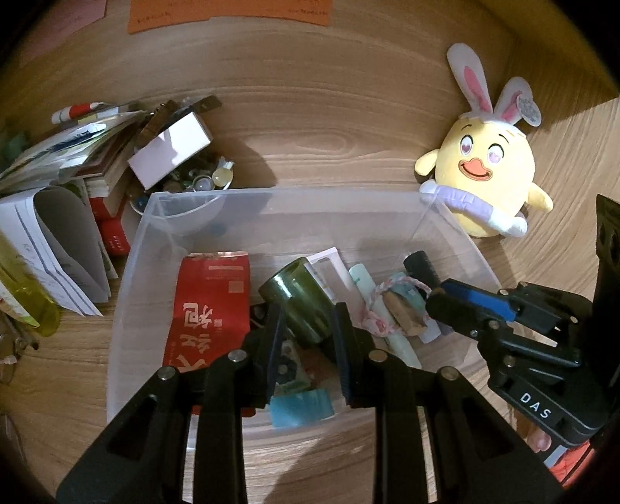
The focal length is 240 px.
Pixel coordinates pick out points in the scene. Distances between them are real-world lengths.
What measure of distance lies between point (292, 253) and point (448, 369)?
0.595 feet

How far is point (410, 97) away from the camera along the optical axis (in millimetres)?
253

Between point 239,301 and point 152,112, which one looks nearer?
point 239,301

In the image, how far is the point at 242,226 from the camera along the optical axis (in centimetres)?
19.3

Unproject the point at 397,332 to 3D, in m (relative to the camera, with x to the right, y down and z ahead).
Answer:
(0.069, 0.064, 0.171)

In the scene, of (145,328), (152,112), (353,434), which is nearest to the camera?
(145,328)

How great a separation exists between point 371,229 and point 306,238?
0.07 metres

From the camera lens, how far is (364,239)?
0.793 ft

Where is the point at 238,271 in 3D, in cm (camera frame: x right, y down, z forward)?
(-5.2, 1.6, 16.9)

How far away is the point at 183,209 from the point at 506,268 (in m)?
0.42

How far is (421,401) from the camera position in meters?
0.06

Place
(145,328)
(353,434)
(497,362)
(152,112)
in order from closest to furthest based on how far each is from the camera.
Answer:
(497,362), (145,328), (353,434), (152,112)

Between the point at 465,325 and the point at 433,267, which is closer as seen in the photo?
the point at 465,325

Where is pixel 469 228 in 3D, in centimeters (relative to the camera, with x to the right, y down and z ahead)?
(21.4, -3.0, 26.8)

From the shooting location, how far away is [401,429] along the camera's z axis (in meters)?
0.04

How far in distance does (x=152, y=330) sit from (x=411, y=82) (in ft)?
1.22

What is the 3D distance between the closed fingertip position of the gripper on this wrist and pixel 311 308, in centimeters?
1.7

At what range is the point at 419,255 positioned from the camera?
0.709 ft

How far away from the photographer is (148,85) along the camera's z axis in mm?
157

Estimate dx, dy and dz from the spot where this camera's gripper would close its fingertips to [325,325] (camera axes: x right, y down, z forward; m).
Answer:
(0.010, 0.013, 0.016)

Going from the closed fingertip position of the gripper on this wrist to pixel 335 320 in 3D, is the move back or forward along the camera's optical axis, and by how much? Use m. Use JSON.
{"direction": "back", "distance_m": 0.024}

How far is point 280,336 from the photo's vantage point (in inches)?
3.84

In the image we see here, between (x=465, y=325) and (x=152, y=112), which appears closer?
(x=465, y=325)

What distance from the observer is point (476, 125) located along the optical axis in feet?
0.74

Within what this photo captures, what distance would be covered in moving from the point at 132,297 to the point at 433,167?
0.40 m

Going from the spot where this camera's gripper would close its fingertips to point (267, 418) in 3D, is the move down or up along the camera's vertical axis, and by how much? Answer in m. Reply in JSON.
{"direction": "down", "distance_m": 0.080}

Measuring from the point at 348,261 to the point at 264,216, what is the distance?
0.314 feet
